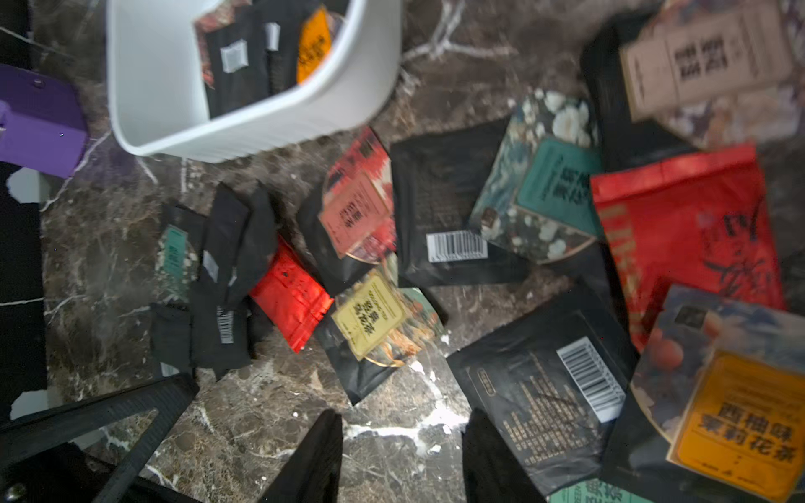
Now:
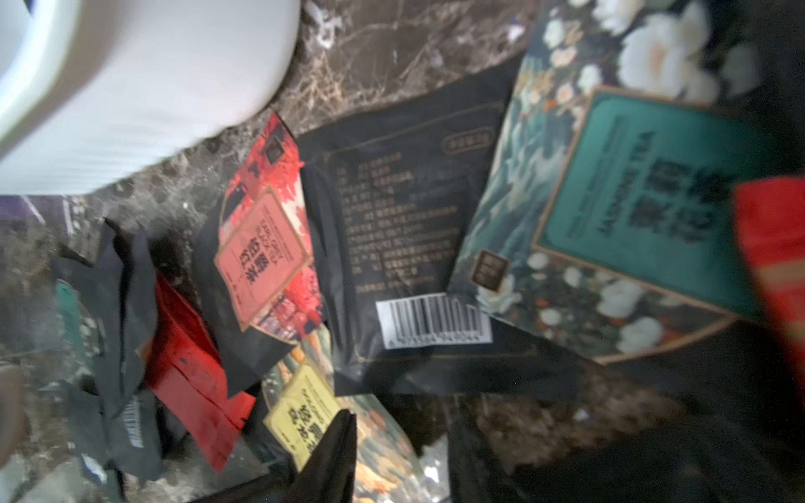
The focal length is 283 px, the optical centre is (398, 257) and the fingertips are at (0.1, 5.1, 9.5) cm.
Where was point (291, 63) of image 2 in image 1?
[386, 100]
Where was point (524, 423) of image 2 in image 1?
[500, 302]
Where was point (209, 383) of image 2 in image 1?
[302, 289]
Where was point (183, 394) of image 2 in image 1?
[280, 298]
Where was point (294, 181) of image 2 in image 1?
[380, 168]
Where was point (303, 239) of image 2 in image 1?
[386, 201]
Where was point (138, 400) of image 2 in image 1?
[234, 309]
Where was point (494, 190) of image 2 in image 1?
[493, 177]
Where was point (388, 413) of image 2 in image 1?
[424, 303]
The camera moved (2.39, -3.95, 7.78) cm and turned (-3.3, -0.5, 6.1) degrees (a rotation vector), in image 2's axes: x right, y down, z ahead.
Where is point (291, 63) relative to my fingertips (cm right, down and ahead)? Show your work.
Match in image 1: (386, 100)
Lens distortion: small
With the camera's turn undone = (386, 100) rotated by (3.3, 0.5, -6.1) degrees = (370, 80)
Shift in x = 370 − 291 = 79 px
Pixels from centre = 370 − 398 = -28 px
Depth = (focal length × move right − pixels from centre × move ahead) ÷ shift = (283 × 2.39 − (-28) × 7.78) ÷ 79 = (676.37 − (-217.84)) ÷ 79 = 894.21 ÷ 79 = 11.3 cm
Right of the camera ≈ -4.3 cm
Down from the camera ≈ -7.3 cm
Offset = (right, down, depth) − fingertips = (-4.3, -7.3, 11.3) − (0.1, 5.1, 9.5) = (-4.4, -12.4, 1.8) cm
Would the fingertips close on that exact spot? no
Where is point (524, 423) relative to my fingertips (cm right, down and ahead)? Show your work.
Match in image 1: (500, 302)
Lens distortion: small
With the camera's turn undone = (500, 302) rotated by (3.3, 0.5, -6.1) degrees = (505, 274)
Shift in y = 274 − 423 = -149 px
Pixels from centre = 274 − 257 = 17 px
Depth = (focal length × move down − pixels from centre × move ahead) ÷ shift = (283 × (-3.95) − 17 × 7.78) ÷ (-149) = (-1117.85 − 132.26) ÷ (-149) = -1250.11 ÷ (-149) = 8.4 cm
Right of the camera ≈ 3.8 cm
Down from the camera ≈ 4.6 cm
Offset = (right, down, depth) − fingertips = (3.8, 4.6, 8.4) − (0.1, 5.1, 9.5) = (3.7, -0.5, -1.1) cm
Would the fingertips close on that exact spot? maybe
